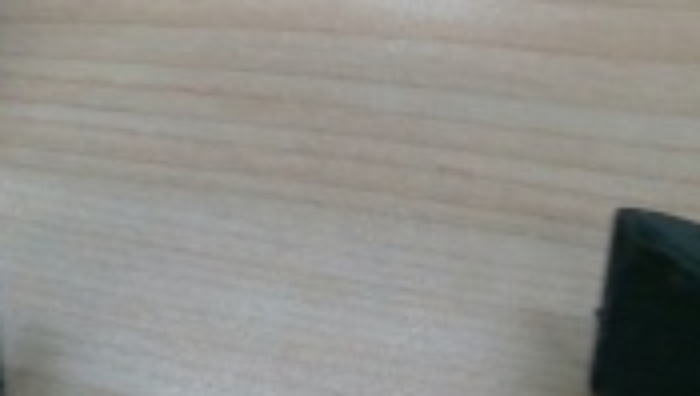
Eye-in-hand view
Query: Looking at this photo, is point (358, 358) or point (618, 150) farther from where the picture was taken?
A. point (618, 150)
B. point (358, 358)
Result: A
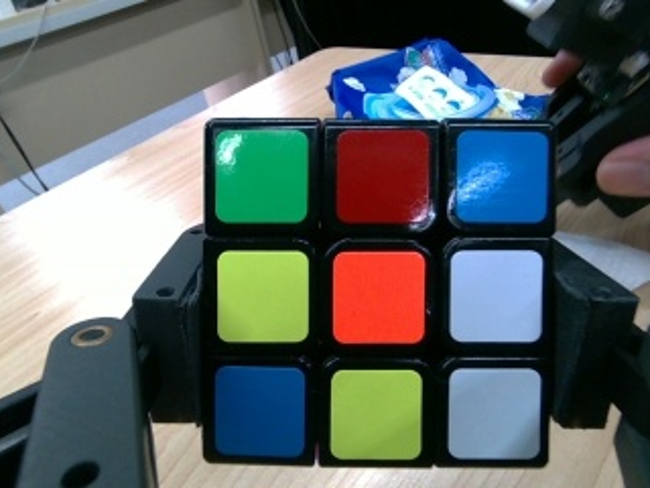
Query: Looking at this photo, is point (39, 49) or point (332, 194) farther from where the picture was taken?
A. point (39, 49)
B. point (332, 194)
Result: A
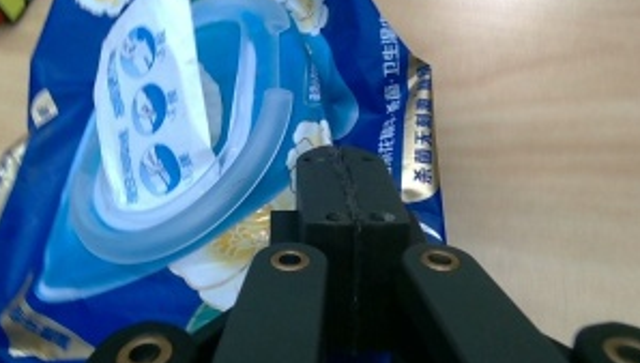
Query: Looking at this photo, is point (333, 56) or point (432, 250) farther from where the picture was taken?
A. point (432, 250)
B. point (333, 56)
Result: B
